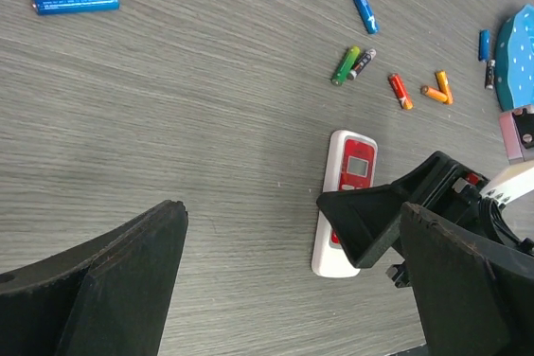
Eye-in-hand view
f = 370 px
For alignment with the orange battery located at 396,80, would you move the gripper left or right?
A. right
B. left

A.

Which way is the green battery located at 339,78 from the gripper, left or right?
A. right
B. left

A.

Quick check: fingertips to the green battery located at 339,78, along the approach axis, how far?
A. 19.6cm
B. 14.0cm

A.

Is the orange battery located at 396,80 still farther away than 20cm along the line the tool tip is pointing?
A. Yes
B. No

A.

